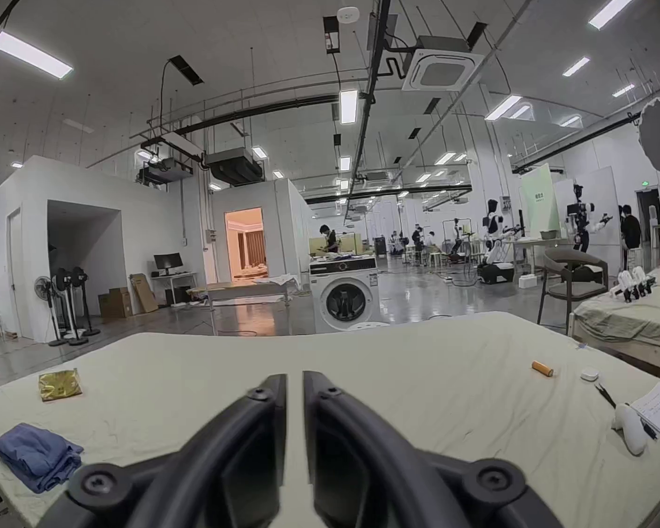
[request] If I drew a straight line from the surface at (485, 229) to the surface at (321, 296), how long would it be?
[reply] 4.24 m
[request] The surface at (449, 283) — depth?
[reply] 5.35 m
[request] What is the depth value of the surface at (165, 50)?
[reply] 3.50 m
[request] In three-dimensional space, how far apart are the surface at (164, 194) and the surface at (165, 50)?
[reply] 3.82 m
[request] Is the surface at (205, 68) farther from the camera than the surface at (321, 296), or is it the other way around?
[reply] the surface at (205, 68)
